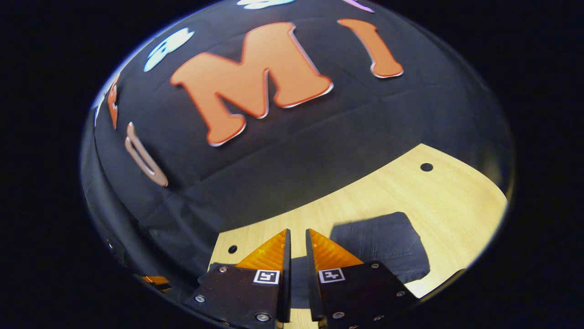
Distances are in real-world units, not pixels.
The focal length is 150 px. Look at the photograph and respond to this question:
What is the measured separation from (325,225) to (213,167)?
1.013 feet

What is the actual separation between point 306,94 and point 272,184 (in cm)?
26.0

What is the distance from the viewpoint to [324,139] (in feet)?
1.068

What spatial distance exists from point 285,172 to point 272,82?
237mm

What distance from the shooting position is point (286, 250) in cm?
10.0

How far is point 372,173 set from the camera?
1.245 ft

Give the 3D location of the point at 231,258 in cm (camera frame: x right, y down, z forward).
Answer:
(-16.6, 27.7, 29.9)

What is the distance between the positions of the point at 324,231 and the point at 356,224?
0.234 ft

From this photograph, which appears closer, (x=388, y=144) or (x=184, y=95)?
(x=184, y=95)

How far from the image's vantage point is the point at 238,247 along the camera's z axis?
1.111 ft

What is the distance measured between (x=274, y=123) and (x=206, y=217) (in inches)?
16.47

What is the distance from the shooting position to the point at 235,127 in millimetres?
283

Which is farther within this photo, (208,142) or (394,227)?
(208,142)

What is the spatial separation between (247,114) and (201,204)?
0.339 meters

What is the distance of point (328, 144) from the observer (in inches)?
13.18

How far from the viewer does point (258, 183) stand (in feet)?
1.205

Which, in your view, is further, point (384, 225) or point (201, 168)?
point (201, 168)

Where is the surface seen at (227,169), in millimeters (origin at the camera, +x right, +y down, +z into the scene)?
(-160, 3, 334)

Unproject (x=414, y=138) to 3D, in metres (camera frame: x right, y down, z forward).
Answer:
(0.408, -0.113, 0.353)

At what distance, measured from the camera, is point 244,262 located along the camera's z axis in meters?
0.080

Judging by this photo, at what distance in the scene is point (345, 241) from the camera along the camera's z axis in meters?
0.236
